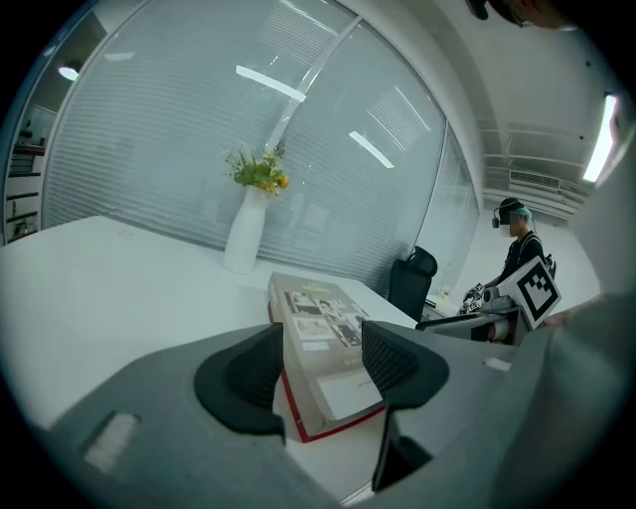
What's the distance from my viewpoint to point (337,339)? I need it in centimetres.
Along the camera's viewing axis, point (337,339) is 19 cm out.
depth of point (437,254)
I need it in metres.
The estimated depth of point (437,254) from the camera is 1.33 m.
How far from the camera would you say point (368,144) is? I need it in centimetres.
The estimated depth of point (368,144) from the camera is 63 cm.
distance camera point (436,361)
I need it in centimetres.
Along the camera's viewing axis, point (436,361) is 4 cm out.
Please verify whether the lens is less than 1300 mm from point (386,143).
yes
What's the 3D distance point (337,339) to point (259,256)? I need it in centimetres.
Point (337,339) and point (259,256) are 48 cm apart.
